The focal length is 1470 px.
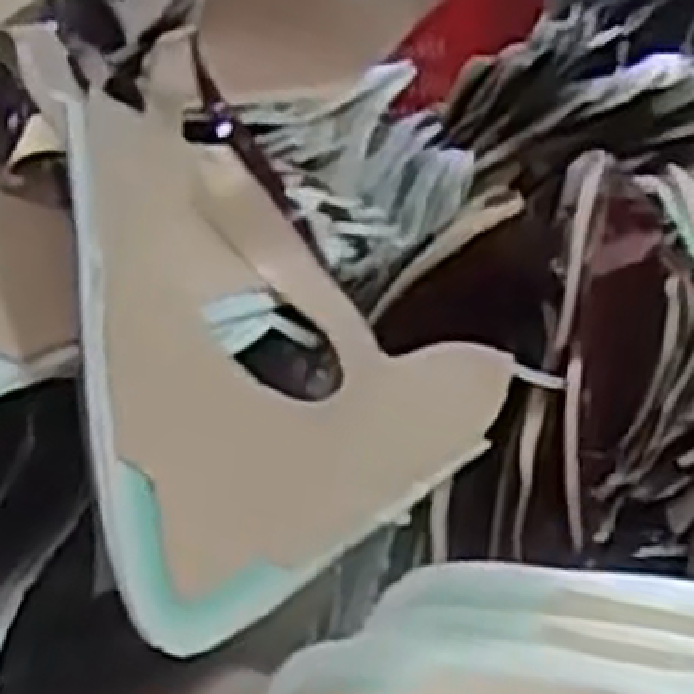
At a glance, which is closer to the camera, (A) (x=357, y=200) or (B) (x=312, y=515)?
(B) (x=312, y=515)

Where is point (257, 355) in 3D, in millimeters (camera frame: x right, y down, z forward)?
(-29, 3, 482)

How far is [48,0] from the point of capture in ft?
1.76

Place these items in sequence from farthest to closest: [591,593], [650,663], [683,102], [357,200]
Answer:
[683,102], [357,200], [591,593], [650,663]

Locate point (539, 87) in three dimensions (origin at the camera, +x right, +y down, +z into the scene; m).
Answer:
(0.098, -0.132, 0.772)

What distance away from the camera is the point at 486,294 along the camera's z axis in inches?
30.04

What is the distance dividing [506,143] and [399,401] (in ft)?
1.00

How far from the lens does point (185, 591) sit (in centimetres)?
43.8

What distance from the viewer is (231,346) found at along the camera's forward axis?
47.7 cm

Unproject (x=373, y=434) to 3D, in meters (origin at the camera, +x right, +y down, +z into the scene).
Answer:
(0.009, 0.030, 0.501)

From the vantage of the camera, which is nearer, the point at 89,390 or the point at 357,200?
the point at 89,390

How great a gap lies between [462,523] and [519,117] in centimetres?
26.2

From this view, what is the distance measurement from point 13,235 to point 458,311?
0.34 metres

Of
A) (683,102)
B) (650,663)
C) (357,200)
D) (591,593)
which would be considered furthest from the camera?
(683,102)

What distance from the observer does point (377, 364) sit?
0.51m

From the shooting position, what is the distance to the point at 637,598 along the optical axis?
1.509 ft

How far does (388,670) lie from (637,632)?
0.08 metres

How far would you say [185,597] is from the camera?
1.434 ft

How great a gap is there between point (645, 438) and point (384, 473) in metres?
0.14

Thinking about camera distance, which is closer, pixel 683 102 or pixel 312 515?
pixel 312 515

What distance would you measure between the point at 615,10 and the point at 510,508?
6.064 ft

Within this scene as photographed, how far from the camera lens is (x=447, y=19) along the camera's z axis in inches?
88.41

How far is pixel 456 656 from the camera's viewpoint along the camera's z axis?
1.465ft
